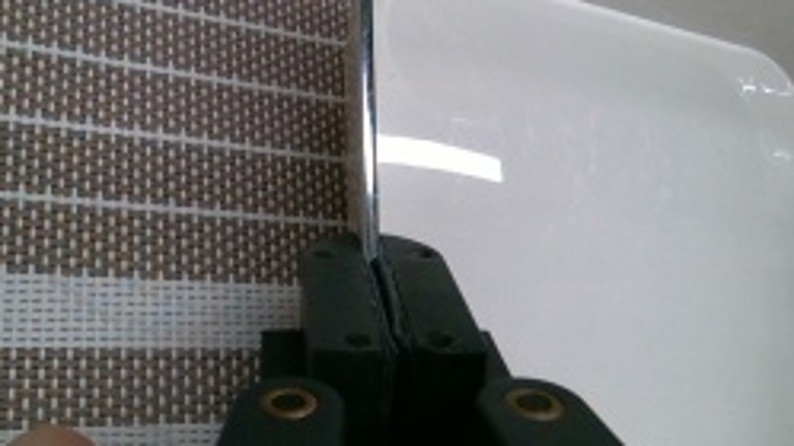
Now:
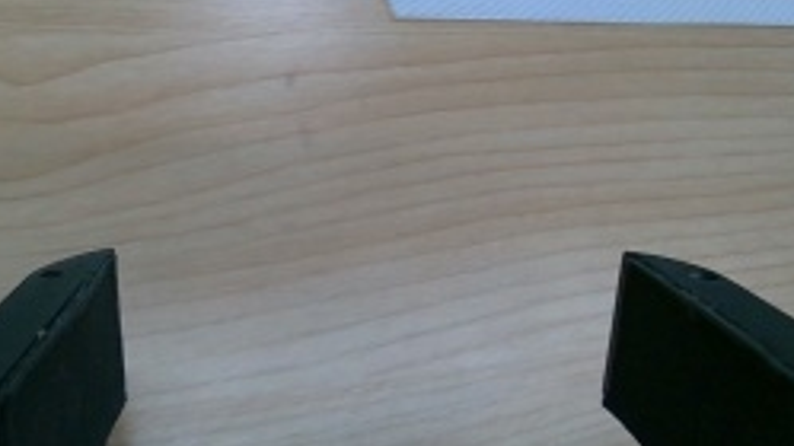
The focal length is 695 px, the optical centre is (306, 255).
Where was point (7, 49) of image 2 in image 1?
out of view
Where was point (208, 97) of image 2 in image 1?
out of view
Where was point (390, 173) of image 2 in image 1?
out of view
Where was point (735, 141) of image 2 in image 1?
out of view
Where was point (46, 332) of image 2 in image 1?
on the gripper
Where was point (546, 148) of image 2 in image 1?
out of view
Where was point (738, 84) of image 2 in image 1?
out of view
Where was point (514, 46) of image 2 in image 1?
out of view
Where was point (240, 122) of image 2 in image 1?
out of view
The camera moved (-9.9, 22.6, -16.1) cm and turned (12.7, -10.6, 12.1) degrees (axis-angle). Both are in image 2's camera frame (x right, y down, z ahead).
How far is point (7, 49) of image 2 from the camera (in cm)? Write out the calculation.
In image 1: out of view, so can't triangulate
Depth by eye ≈ 14.5 cm
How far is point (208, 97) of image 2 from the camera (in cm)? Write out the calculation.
In image 1: out of view, so can't triangulate
Depth by eye ≈ 14.9 cm
